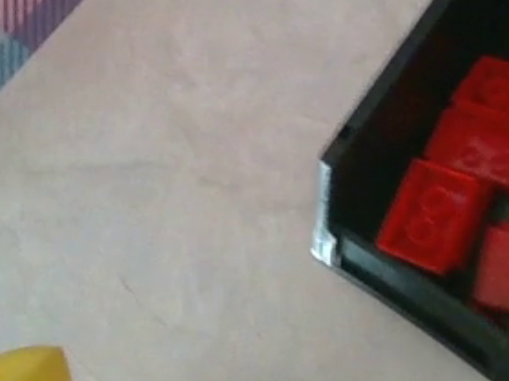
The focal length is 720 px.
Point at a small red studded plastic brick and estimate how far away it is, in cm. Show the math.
Position in the image: (433, 223)
Endpoints: (414, 263), (454, 171)
Apparent size = √((454 − 414)² + (263 − 171)²) = 100 px
Actual size ≈ 4.8 cm
Distance from the camera = focal length × actual size ÷ apparent size = 720 × 4.8 ÷ 100 = 34.6 cm
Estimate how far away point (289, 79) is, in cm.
47.3
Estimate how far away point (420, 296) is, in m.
0.329
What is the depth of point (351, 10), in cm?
47.7
